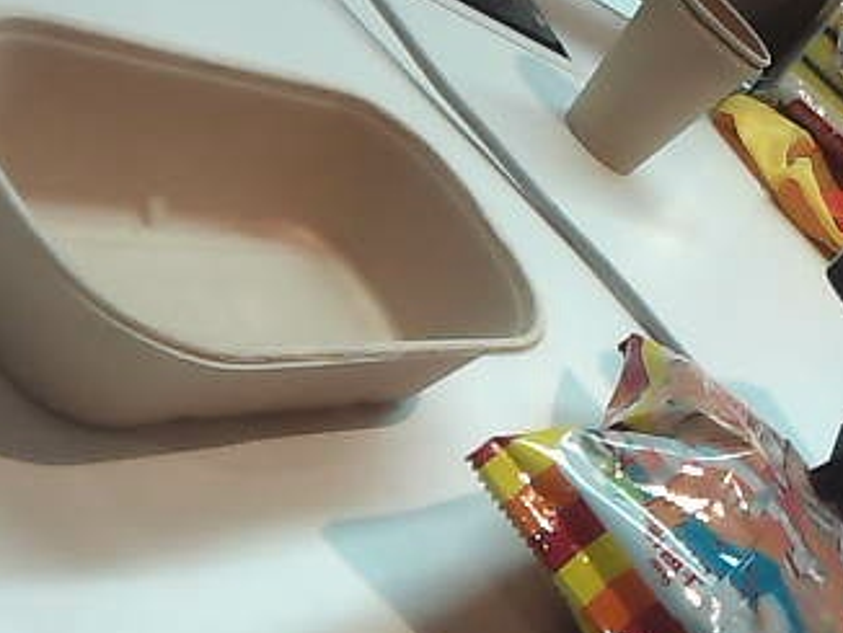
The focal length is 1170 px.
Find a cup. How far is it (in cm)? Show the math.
Position in the image: (686, 52)
Edges: (586, 146), (728, 4)
Size in the image = sqrt((728 - 586)^2 + (146 - 4)^2) = 201 px
Real size ≈ 11.6 cm
Depth = focal length * real size / size in the image = 1170 * 11.6 / 201 = 67.5 cm
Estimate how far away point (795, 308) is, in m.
0.739
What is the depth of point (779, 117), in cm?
93.3
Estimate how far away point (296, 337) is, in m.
0.361
